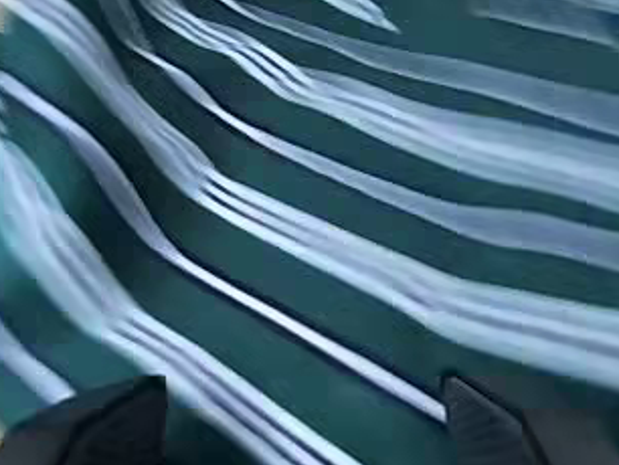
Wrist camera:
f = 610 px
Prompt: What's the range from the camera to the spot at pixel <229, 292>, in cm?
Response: 13.4

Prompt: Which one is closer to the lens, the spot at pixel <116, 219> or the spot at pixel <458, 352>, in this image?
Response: spot at pixel <458, 352>

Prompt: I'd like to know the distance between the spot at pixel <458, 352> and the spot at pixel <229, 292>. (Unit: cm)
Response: 5.1

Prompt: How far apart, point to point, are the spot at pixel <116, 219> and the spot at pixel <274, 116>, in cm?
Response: 4.8

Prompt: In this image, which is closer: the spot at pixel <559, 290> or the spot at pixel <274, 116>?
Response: spot at pixel <559, 290>

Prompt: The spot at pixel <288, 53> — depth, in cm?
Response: 18.5

